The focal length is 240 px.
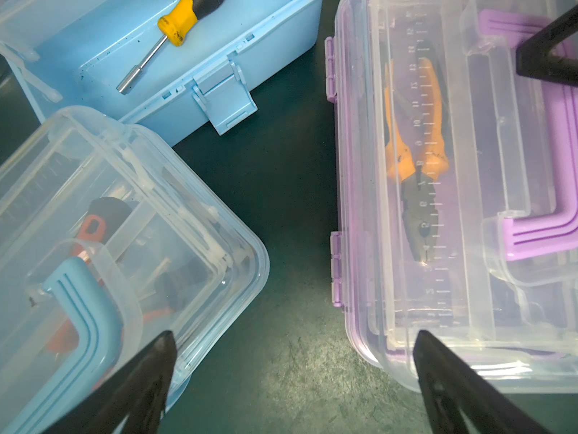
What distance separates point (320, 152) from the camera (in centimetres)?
25.3

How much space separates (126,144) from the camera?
0.16 metres

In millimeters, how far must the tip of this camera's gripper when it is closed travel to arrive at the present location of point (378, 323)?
73

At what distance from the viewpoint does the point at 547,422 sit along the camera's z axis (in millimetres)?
215

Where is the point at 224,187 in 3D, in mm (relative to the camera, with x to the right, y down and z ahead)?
(-67, -29, 255)

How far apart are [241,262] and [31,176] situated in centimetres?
13.4

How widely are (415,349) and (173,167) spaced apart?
6.81 inches

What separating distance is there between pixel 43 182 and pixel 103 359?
10.5cm

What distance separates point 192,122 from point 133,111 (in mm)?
57

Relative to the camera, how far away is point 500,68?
0.453 ft

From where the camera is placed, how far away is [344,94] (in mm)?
172

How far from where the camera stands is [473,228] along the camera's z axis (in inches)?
5.32

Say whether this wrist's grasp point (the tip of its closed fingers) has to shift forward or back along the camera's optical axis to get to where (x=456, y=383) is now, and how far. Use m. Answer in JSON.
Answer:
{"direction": "back", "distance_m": 0.024}

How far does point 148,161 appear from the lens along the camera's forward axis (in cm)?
16.3

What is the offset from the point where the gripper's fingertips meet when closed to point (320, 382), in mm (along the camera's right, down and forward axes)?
(28, 97, 135)

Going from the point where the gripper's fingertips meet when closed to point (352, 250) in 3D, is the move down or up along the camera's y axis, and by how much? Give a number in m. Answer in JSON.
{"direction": "up", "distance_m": 0.029}

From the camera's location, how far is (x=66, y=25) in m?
0.23

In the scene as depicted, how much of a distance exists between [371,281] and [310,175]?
13.1 centimetres

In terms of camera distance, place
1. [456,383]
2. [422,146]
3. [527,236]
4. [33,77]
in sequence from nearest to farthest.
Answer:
1. [456,383]
2. [527,236]
3. [422,146]
4. [33,77]

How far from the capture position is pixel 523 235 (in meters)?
0.12

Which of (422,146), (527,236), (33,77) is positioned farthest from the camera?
(33,77)

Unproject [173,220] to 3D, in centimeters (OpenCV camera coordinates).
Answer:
(-7.1, 0.2, 15.2)

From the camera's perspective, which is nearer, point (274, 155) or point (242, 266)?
point (242, 266)

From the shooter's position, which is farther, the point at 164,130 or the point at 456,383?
the point at 164,130

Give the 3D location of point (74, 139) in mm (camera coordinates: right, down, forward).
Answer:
(-133, -45, 153)

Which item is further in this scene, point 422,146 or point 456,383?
point 422,146

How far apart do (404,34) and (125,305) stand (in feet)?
0.77
